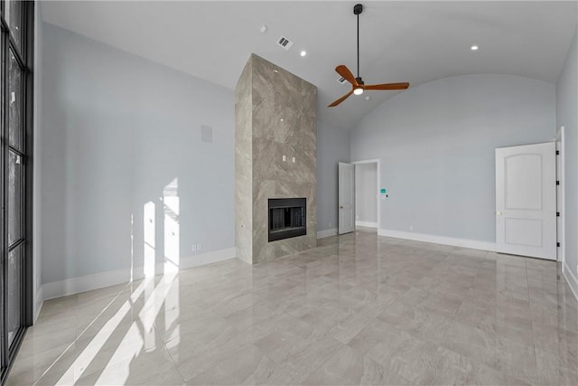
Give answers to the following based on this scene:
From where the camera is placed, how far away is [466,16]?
12.0 feet

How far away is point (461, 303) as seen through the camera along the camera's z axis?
9.31ft

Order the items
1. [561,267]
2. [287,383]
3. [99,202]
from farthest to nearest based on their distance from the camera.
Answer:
[561,267], [99,202], [287,383]

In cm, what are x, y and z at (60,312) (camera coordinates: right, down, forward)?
(-261, 136, 272)

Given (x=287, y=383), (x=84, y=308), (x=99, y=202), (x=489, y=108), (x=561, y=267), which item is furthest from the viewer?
(x=489, y=108)

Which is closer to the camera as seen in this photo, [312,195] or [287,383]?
[287,383]

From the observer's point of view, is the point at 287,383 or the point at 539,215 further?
the point at 539,215

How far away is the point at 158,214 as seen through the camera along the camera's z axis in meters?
3.93

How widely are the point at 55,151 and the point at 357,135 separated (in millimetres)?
7209

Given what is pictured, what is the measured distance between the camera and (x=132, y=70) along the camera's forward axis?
12.2ft

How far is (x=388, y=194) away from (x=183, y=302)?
20.0ft

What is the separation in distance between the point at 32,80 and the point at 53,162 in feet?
3.36

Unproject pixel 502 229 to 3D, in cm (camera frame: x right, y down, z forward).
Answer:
(456, 77, 508)

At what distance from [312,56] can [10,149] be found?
4597 mm

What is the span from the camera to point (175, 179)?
411 cm

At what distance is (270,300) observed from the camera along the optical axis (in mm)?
2967

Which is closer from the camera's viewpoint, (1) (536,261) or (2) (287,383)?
(2) (287,383)

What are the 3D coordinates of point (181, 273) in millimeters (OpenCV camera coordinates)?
(-1804, 1355, 4008)

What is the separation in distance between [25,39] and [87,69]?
840mm

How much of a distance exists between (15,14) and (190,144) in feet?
7.61

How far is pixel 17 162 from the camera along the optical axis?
92.0 inches

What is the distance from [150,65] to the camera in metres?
3.90

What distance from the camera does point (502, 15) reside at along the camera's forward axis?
11.4 ft
